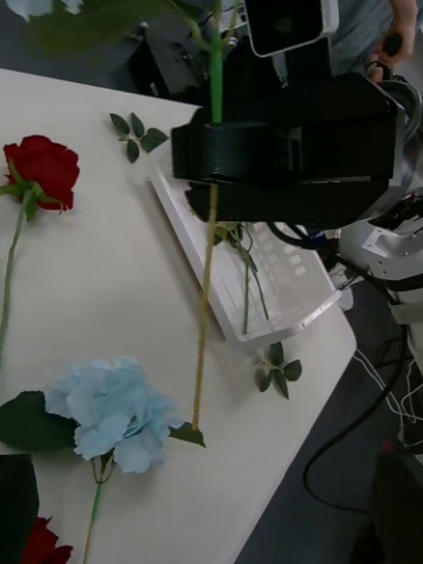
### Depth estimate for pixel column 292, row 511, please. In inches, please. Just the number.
68.3

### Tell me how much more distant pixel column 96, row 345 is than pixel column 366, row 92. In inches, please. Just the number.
11.7

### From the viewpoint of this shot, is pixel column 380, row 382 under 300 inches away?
yes

